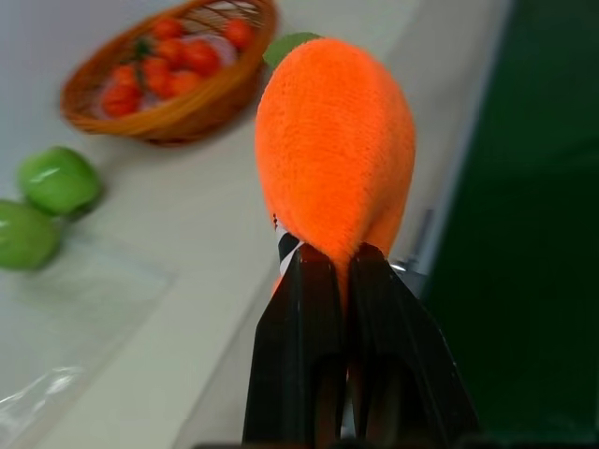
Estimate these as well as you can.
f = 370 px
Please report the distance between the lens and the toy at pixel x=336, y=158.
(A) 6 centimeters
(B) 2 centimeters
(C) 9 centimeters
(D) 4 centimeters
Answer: C
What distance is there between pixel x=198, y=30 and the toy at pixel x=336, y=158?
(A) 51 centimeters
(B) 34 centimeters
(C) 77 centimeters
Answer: A
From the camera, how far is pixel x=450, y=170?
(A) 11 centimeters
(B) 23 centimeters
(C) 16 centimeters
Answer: B
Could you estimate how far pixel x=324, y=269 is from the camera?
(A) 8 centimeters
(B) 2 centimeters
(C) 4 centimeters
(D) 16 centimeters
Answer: A
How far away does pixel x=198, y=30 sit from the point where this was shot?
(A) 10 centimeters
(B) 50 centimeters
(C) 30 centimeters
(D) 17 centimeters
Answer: B
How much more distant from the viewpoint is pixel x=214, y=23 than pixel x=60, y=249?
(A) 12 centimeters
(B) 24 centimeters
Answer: A
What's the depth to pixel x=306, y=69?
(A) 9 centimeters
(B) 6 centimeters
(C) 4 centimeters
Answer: A
